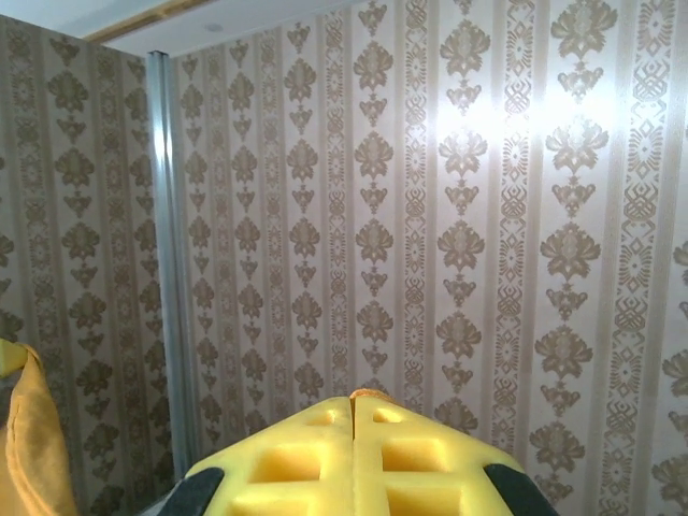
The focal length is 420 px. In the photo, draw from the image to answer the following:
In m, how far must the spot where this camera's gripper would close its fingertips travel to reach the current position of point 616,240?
0.526

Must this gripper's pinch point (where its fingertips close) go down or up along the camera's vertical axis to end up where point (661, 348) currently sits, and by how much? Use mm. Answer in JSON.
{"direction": "down", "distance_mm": 73}

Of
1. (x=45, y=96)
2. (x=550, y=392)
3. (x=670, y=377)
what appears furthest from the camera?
(x=45, y=96)

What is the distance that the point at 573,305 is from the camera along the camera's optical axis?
1.763 feet

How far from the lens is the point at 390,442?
0.071 m

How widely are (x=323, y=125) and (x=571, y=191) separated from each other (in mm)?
393

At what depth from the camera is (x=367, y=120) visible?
65.8 centimetres

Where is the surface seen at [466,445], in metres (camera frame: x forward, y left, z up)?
(0.069, -0.020, -0.031)

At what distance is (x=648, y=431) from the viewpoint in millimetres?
510

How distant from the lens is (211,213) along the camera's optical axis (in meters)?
0.872

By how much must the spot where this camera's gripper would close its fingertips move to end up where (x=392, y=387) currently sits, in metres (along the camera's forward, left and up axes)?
(0.603, -0.075, -0.180)

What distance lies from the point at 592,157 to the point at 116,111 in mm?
833

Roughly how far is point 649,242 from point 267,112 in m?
0.621

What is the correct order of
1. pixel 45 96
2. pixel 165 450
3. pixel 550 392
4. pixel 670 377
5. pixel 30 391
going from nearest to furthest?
pixel 30 391
pixel 670 377
pixel 550 392
pixel 45 96
pixel 165 450

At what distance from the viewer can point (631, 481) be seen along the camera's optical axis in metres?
0.526

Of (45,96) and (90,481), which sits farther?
(90,481)

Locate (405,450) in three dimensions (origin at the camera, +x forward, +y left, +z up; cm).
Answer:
(7.1, -1.0, -3.3)

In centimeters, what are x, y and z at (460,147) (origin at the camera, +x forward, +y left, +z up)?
(58.8, -15.9, 15.4)

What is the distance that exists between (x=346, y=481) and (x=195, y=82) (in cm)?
92.9

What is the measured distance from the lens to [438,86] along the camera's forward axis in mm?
593

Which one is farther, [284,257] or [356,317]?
[284,257]

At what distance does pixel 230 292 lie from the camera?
2.871ft

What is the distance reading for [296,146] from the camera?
73.6 centimetres

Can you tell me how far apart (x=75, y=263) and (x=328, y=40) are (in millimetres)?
609

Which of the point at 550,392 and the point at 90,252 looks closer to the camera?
the point at 550,392

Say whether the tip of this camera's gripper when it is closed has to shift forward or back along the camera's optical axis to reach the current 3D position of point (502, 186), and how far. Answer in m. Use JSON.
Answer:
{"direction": "forward", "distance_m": 0.472}

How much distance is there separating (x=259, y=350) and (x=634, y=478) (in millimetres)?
638
